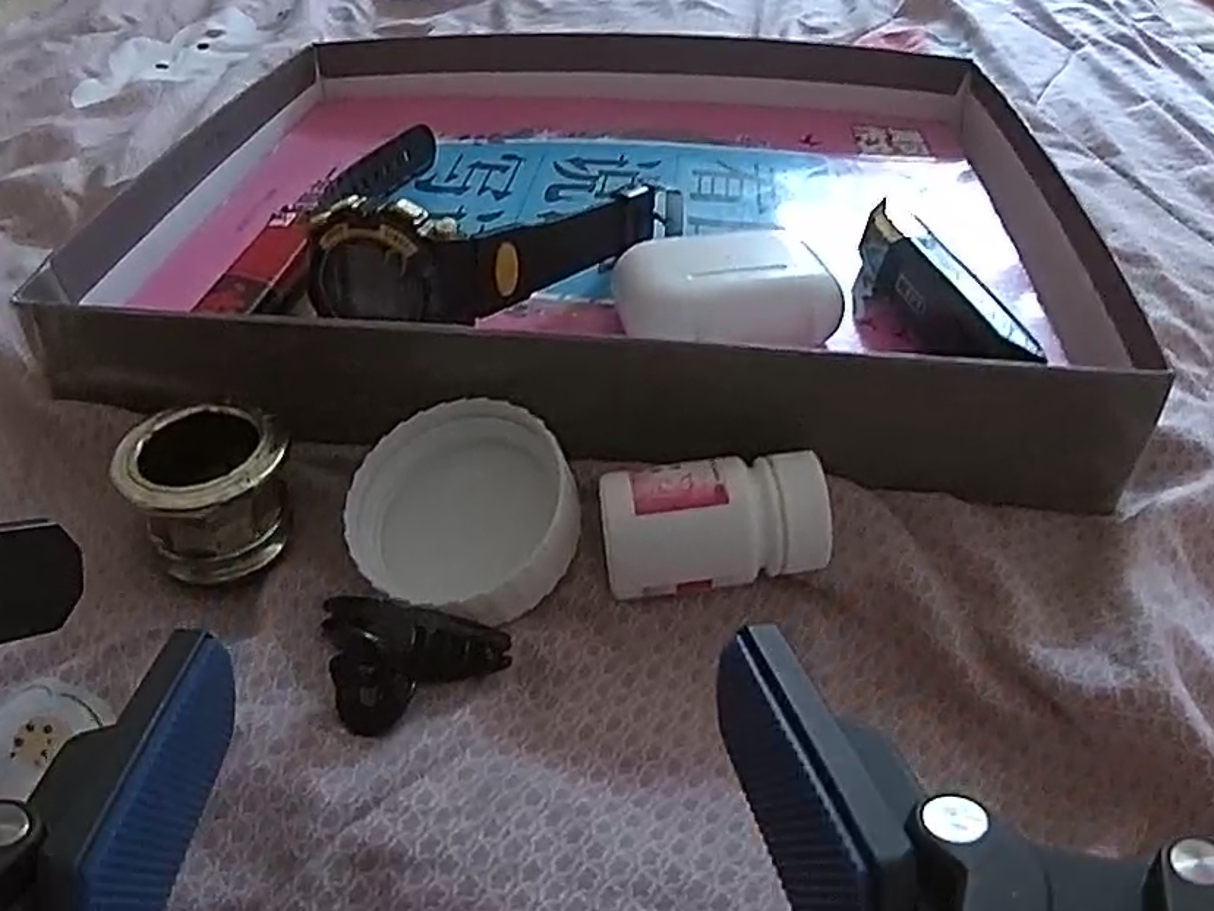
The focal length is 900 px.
Prompt: Would the white lid located at x=462, y=510 have to shift right in the image to move horizontally toward the small white bottle located at x=706, y=523?
Response: Yes

Prompt: To have a horizontal scan of the image reach the small white bottle located at x=706, y=523 only after the white lid located at x=462, y=510, should it begin at the left or right edge?
Response: Left

